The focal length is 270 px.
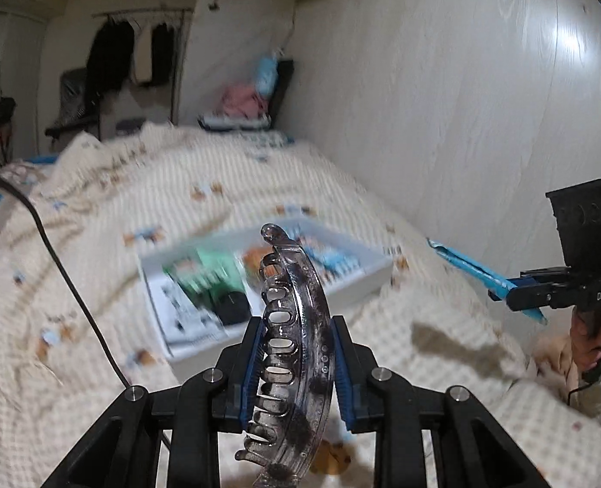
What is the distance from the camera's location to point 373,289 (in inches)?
11.66

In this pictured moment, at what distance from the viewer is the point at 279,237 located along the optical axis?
0.143m

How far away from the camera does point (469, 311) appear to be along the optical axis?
509 mm

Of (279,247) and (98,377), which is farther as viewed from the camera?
(98,377)

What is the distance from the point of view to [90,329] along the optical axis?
9.30 inches

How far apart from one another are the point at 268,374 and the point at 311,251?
28.3 cm

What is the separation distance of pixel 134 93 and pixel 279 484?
9.086ft

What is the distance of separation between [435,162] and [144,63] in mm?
2084

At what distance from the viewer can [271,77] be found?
1425 millimetres

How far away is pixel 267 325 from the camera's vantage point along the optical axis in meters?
0.106

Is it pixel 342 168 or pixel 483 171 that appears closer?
pixel 483 171

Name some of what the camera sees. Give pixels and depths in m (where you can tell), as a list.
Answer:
- pale wall (474, 93): 0.583 m
- cream patterned blanket (172, 205): 0.450 m
- white tray (371, 282): 0.287 m
- blue packet (465, 266): 0.177 m
- black cable (64, 275)

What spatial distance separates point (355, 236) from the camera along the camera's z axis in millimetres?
499

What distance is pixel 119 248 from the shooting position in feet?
1.143

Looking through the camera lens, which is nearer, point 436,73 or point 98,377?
point 98,377

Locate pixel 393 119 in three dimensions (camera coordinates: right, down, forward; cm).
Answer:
(35.5, -48.0, 89.1)

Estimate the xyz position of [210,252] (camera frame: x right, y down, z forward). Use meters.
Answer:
(-0.125, 0.011, 0.352)

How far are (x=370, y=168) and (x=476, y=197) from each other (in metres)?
0.480
